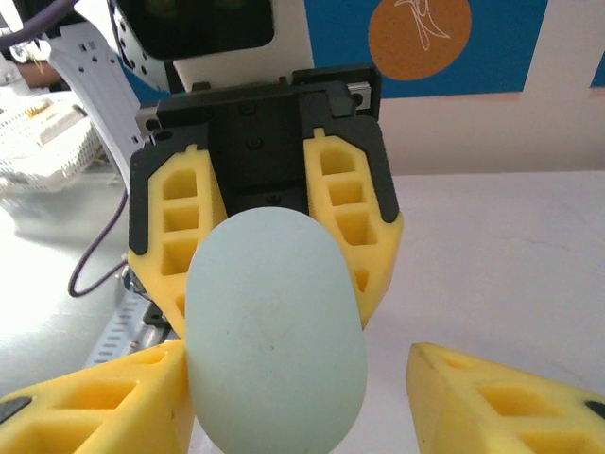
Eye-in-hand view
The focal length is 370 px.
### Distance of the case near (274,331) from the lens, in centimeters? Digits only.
8.1

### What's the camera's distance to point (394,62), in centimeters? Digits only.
63.2

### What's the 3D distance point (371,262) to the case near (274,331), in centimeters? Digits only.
3.6

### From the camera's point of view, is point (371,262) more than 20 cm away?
No.

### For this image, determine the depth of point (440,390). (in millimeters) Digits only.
74

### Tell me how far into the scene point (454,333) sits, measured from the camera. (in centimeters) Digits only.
43.3

